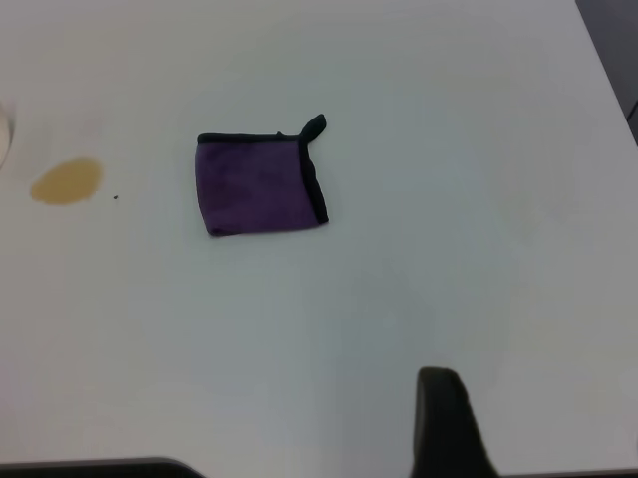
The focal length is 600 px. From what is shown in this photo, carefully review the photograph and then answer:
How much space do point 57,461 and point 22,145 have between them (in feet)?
1.07

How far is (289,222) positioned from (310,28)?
10.89 inches

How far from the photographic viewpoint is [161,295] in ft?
1.73

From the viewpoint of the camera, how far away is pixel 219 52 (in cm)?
69.1

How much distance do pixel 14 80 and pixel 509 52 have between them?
0.55 metres

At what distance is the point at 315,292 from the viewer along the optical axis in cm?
52.8

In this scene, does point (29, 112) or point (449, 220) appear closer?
point (449, 220)

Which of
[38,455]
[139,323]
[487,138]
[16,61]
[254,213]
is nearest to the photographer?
[38,455]

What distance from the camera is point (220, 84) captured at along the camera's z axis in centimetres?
66.4

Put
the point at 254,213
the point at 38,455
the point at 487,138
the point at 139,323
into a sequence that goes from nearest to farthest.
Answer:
the point at 38,455 < the point at 139,323 < the point at 254,213 < the point at 487,138

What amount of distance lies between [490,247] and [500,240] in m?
0.01

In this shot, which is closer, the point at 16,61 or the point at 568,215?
the point at 568,215

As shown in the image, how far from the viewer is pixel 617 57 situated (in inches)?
32.09

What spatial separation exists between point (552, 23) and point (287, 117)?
338mm

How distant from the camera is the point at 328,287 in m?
0.53

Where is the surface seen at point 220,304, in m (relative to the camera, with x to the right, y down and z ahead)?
(-0.080, 0.052, 0.523)

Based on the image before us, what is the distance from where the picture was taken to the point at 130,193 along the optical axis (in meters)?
0.59

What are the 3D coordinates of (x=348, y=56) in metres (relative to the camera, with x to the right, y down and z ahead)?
(0.039, -0.212, 0.686)

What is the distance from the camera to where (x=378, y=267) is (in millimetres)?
541

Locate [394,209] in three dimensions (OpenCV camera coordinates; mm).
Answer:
(77, -33, 575)

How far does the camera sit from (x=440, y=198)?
581 millimetres

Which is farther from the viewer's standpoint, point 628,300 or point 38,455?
point 628,300

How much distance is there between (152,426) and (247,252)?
0.553 ft
